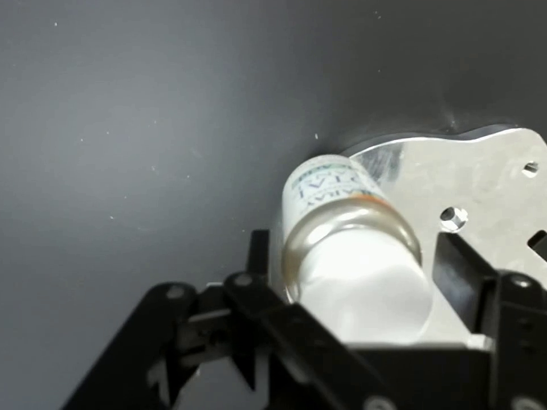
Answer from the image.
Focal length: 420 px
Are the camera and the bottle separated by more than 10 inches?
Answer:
No
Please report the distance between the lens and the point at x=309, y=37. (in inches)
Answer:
Around 8.5 inches
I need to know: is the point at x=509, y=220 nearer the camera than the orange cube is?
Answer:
I don't see the orange cube anywhere in the frame.
